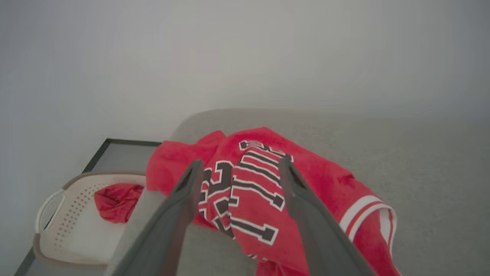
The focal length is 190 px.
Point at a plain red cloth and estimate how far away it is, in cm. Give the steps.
Pixel: (115, 201)
Endpoints: (119, 183), (119, 223)
Apparent size = 223 - 183 = 40 px
Real size: about 11.3 cm
Depth = focal length * real size / apparent size = 190 * 11.3 / 40 = 53.7 cm
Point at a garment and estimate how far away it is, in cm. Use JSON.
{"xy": [325, 184], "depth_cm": 20.4}
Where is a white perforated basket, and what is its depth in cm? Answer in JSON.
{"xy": [69, 230], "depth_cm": 49.7}
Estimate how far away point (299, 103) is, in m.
0.541
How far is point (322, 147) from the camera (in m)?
0.314
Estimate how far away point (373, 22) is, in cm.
37.7
